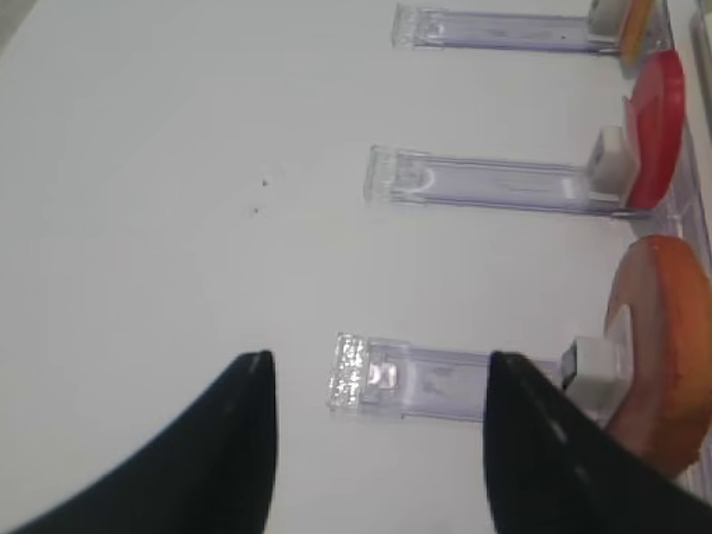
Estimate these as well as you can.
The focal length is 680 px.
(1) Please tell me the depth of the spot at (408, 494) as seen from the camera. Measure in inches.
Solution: 12.1 inches
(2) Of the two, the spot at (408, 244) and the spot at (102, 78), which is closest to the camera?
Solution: The spot at (408, 244)
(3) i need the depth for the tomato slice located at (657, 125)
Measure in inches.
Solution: 13.0 inches
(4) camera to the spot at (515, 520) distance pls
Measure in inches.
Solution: 4.0 inches
